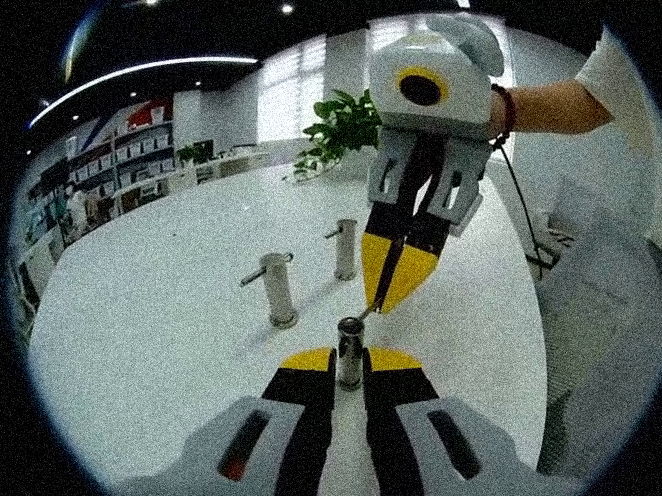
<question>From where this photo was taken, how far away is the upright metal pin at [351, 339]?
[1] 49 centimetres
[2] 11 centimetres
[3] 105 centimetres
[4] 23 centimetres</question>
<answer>2</answer>
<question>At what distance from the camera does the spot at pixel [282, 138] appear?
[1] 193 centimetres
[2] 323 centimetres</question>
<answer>2</answer>
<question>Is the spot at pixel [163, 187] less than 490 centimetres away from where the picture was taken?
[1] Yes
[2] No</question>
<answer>1</answer>
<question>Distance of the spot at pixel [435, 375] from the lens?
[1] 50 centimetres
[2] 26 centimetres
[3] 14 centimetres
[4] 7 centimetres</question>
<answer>3</answer>
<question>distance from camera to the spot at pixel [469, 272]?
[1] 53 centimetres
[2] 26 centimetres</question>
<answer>2</answer>
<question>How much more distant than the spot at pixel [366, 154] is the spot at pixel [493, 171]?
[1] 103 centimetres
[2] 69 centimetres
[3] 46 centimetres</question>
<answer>1</answer>
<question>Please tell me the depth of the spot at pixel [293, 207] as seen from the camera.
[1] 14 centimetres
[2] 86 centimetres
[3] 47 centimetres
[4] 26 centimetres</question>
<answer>3</answer>
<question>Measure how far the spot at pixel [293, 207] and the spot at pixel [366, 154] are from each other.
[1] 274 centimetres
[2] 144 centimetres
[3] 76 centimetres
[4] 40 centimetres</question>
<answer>4</answer>
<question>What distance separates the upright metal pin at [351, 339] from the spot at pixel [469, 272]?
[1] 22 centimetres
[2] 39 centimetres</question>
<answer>1</answer>
